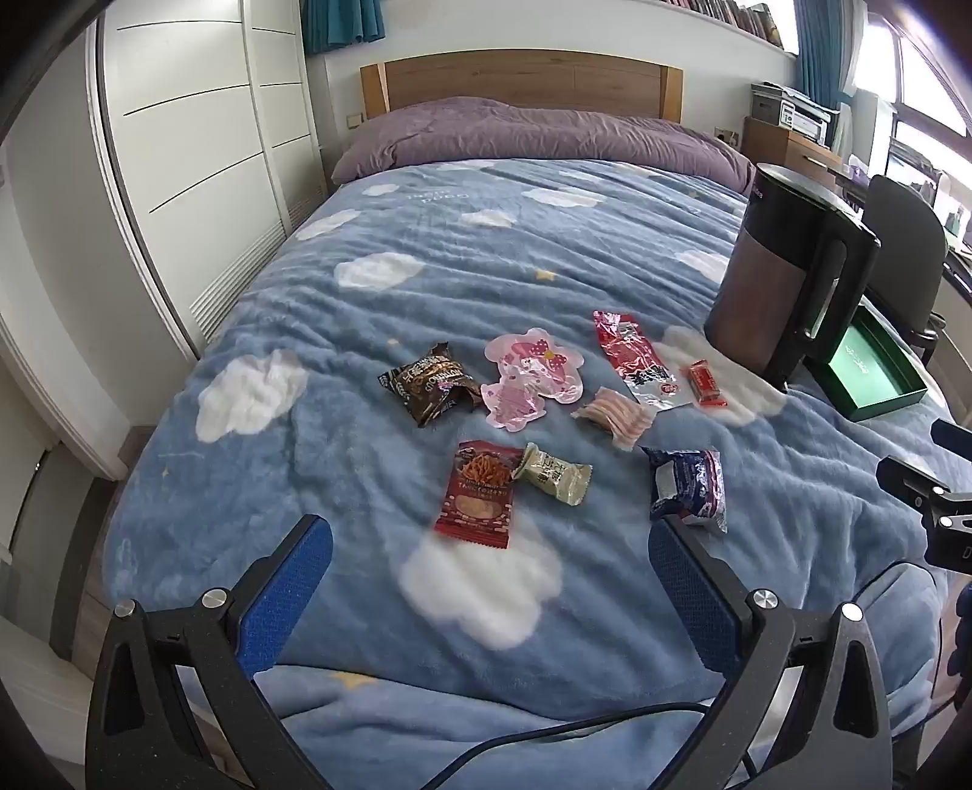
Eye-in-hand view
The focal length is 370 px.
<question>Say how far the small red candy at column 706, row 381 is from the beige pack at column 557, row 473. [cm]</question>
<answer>19.9</answer>
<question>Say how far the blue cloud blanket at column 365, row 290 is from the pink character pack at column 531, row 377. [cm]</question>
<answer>28.9</answer>
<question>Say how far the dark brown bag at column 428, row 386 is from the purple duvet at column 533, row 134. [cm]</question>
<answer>115.1</answer>
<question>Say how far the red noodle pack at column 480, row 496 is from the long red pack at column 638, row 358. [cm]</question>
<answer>22.3</answer>
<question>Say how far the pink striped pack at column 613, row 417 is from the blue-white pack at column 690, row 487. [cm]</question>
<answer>9.3</answer>
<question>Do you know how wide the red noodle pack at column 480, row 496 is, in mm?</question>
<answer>52</answer>
